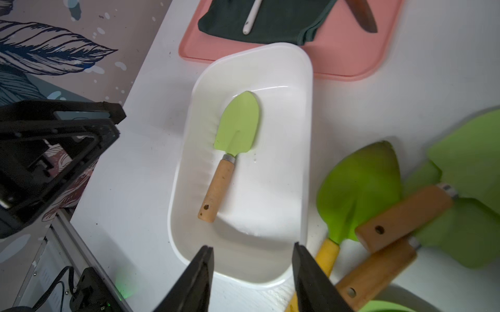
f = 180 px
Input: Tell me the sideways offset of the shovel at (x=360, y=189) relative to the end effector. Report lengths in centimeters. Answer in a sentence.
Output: The arm's lateral step to align the jaws with the shovel at (x=360, y=189) is 11.5 cm to the right.
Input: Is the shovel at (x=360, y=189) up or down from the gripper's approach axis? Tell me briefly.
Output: Move the gripper down.
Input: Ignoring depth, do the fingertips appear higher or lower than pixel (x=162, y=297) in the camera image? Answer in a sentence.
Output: The fingertips are higher in the camera image.
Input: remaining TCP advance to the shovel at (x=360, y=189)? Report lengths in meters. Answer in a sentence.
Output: The gripper's remaining advance to be level with the shovel at (x=360, y=189) is 0.089 m.
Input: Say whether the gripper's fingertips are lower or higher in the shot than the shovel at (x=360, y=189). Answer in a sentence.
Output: In the shot, the gripper's fingertips appear lower than the shovel at (x=360, y=189).
